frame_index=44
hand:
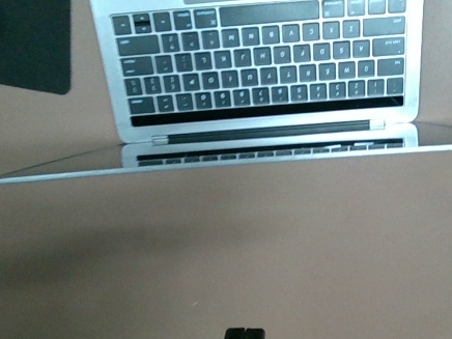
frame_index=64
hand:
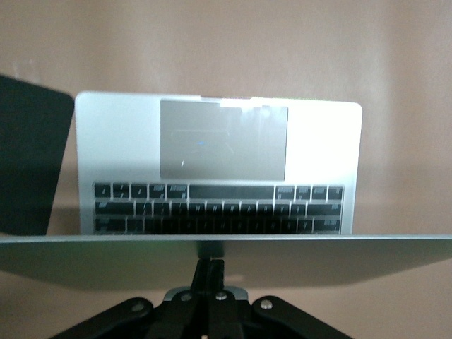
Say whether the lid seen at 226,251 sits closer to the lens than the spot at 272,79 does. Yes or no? yes
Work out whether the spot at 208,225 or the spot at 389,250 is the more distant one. The spot at 208,225, I'd say.
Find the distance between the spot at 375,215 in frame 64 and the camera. The depth is 321 millimetres.
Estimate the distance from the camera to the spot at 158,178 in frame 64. The depth is 292 millimetres.
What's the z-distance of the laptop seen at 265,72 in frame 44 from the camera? 393 millimetres.
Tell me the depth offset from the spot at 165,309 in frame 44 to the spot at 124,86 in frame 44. My estimate is -73 millimetres.
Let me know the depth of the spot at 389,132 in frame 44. Depth: 390 millimetres.
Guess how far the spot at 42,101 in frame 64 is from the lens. Roughly 277 millimetres from the viewpoint.
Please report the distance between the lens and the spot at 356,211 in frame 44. Roughly 427 millimetres from the viewpoint.
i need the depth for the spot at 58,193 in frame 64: It's roughly 289 millimetres from the lens.
